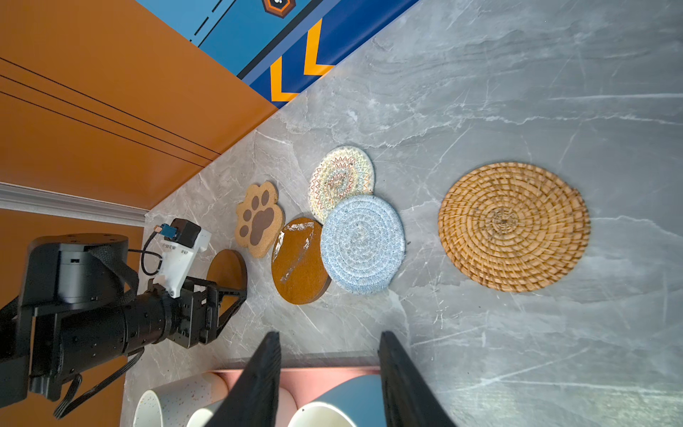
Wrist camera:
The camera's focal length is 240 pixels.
From the fingertips, the nearer of the brown disc at pixel (300,273) and the cream woven round at pixel (513,215) is the cream woven round.
In the pointing direction, the distance still to close between the jaws and the blue-grey coaster at pixel (364,237) is 17.5 centimetres.
